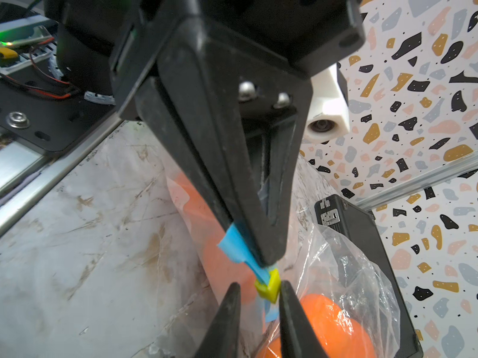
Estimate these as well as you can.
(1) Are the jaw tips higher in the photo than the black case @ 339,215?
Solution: no
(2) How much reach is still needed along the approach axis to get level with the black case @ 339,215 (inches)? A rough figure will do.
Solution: 11
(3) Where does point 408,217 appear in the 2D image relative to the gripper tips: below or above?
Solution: above
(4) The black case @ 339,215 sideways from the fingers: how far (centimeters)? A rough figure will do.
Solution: right 17
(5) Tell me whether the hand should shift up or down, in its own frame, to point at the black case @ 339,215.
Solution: down
